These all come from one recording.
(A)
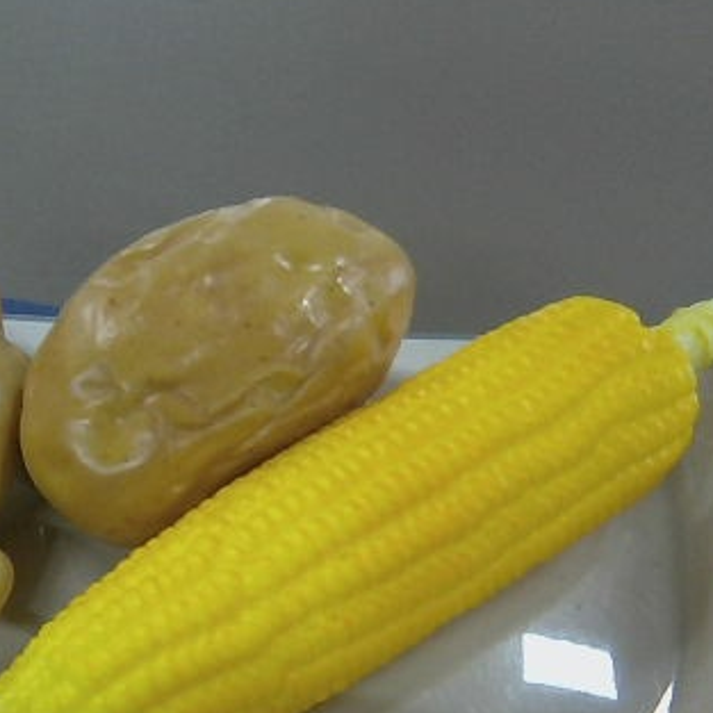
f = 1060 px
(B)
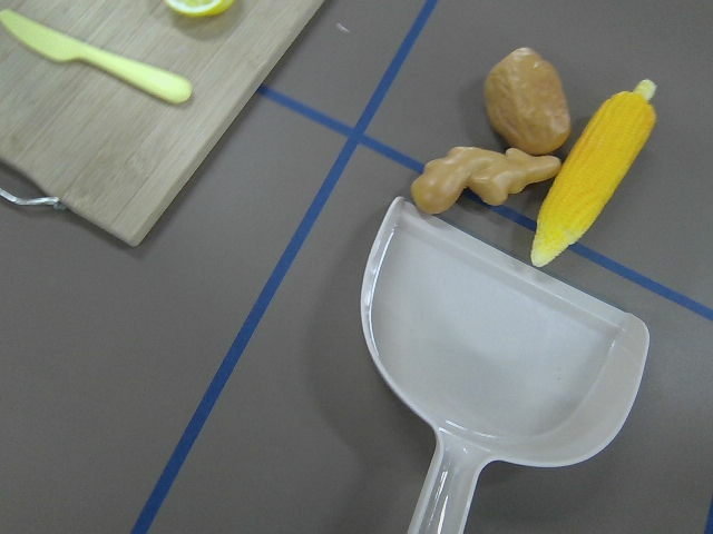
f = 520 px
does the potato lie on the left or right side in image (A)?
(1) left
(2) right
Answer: (1)
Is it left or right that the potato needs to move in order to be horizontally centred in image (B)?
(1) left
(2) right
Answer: (1)
